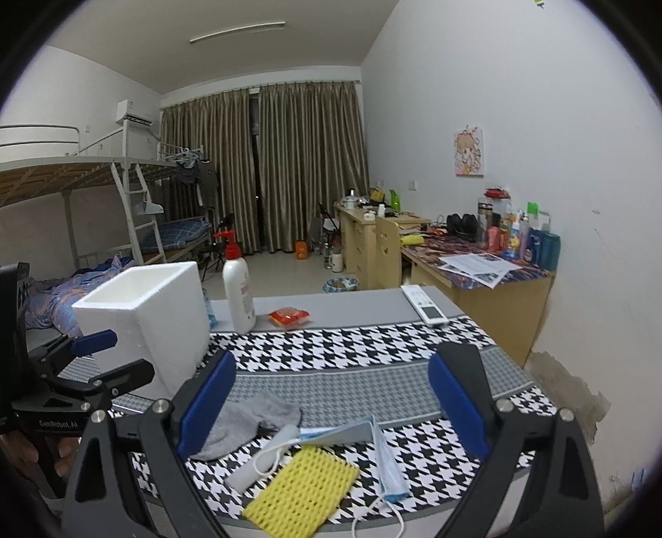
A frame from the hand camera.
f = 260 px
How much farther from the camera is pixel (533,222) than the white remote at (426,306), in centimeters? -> ~31.2 centimeters.
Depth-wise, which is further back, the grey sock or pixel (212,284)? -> Pixel (212,284).
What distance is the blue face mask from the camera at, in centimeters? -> ~20.0 centimeters.
